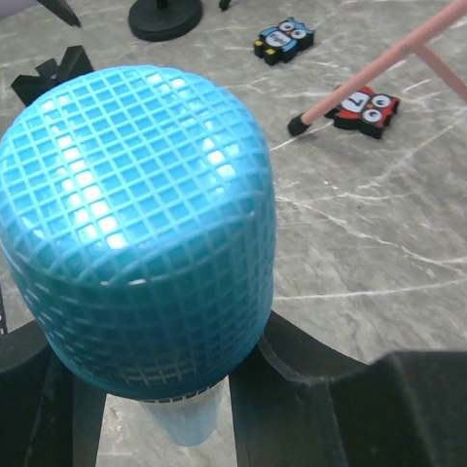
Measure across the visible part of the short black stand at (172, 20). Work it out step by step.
Actual span ≈ 10.7 cm
Edges: (128, 20), (199, 20)
Apparent span = 199 - 128 = 71 px
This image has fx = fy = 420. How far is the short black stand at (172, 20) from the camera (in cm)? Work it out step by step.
Depth = focal length * actual span / apparent span = 420 * 10.7 / 71 = 63.3 cm
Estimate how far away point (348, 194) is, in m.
0.430
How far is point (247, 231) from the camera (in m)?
0.064
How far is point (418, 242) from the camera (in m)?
0.390
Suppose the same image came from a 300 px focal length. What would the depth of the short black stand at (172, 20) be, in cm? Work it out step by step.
Depth = focal length * actual span / apparent span = 300 * 10.7 / 71 = 45.2 cm
